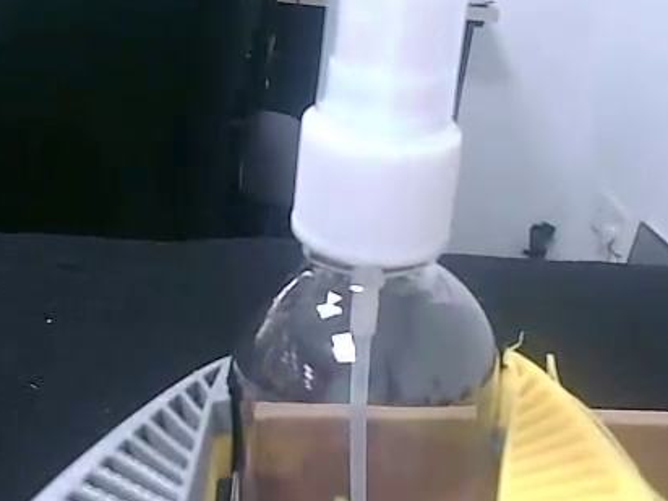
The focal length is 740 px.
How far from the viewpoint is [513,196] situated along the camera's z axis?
1.555 meters

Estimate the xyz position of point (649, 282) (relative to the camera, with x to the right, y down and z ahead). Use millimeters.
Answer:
(143, 15, 335)

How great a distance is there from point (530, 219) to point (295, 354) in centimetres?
151.9

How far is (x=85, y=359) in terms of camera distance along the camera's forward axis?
0.267 metres

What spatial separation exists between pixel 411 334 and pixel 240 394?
28mm

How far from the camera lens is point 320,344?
107 mm

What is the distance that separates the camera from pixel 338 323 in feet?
0.350

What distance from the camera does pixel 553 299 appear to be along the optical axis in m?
0.319

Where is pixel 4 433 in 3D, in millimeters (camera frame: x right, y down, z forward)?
(-102, 57, 232)

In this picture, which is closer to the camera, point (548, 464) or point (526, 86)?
point (548, 464)

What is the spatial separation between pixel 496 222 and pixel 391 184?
153.1 cm

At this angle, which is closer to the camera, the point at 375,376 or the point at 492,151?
the point at 375,376

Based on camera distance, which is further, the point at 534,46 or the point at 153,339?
the point at 534,46

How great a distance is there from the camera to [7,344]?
0.271m

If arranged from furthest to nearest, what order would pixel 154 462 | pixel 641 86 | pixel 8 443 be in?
pixel 641 86 → pixel 8 443 → pixel 154 462

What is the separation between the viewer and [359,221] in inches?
3.98

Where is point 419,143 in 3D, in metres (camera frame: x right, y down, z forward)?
(0.011, -0.014, 0.098)

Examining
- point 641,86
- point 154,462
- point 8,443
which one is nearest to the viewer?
point 154,462

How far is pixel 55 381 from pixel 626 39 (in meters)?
1.260

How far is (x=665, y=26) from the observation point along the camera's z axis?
1166 mm

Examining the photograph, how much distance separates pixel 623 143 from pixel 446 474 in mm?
1301

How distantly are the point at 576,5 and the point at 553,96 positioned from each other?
17.3 centimetres

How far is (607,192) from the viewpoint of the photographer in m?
1.357
